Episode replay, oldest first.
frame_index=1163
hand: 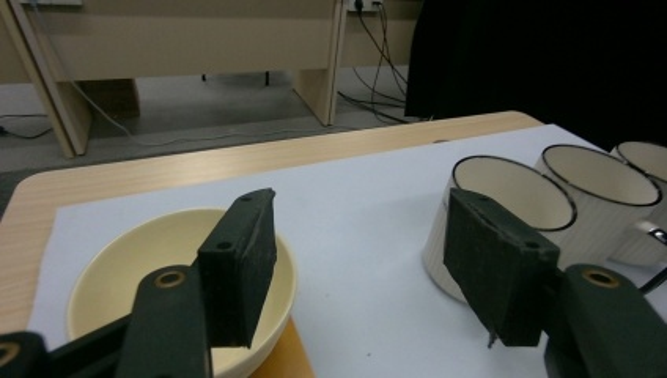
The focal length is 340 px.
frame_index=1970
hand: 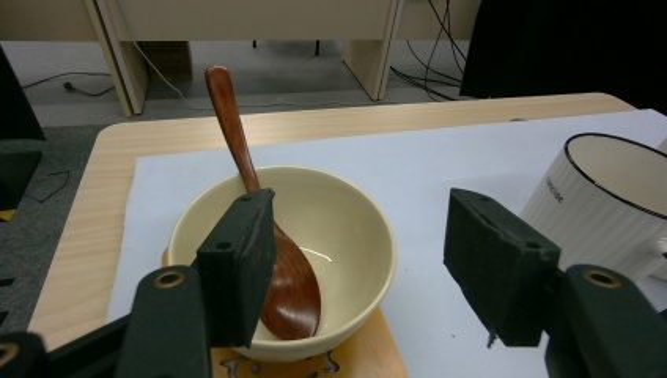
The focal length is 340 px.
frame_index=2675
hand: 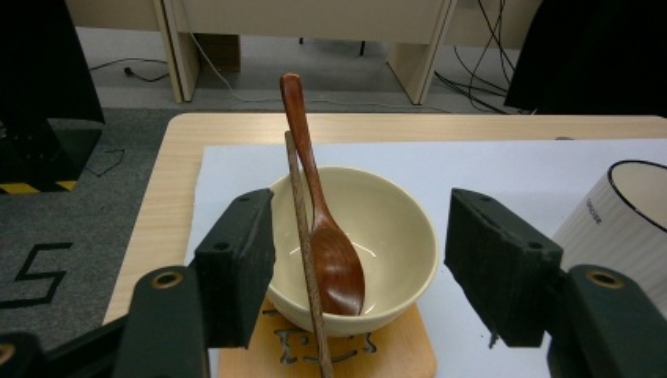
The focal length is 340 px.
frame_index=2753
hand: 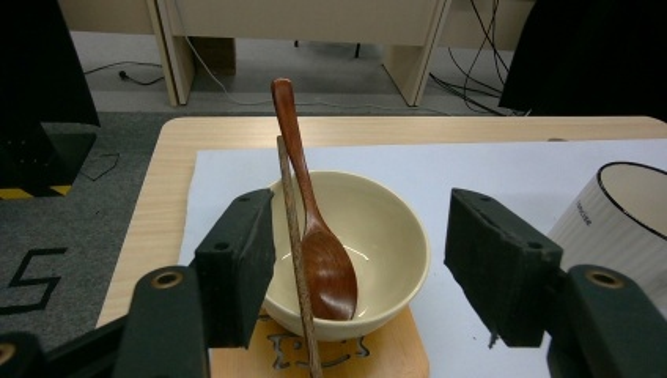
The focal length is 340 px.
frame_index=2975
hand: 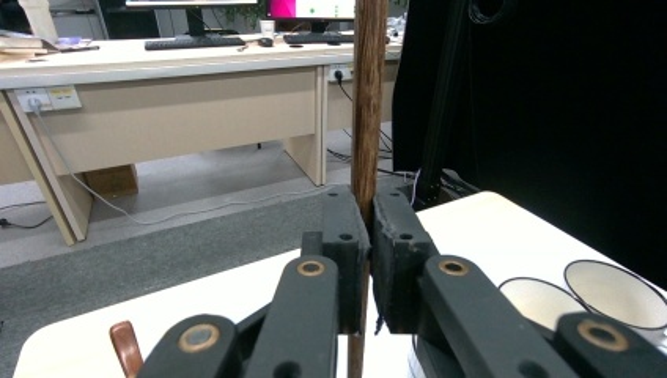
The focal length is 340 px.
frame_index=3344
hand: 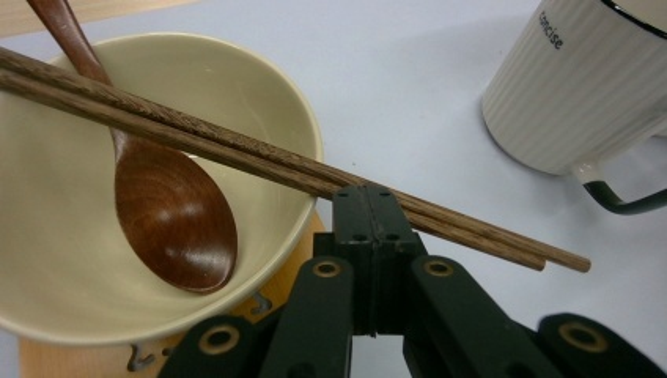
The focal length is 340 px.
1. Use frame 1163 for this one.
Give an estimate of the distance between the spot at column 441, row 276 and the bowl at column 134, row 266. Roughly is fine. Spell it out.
Nine inches.
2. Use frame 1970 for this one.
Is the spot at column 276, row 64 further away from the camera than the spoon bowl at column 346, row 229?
Yes.
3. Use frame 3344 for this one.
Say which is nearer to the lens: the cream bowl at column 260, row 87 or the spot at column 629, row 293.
The cream bowl at column 260, row 87.
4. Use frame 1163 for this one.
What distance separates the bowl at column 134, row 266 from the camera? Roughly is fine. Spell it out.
Nine inches.
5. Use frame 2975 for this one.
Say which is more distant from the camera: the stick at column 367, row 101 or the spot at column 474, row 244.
The spot at column 474, row 244.
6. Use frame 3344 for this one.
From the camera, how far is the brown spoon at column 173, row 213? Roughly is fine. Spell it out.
Five inches.
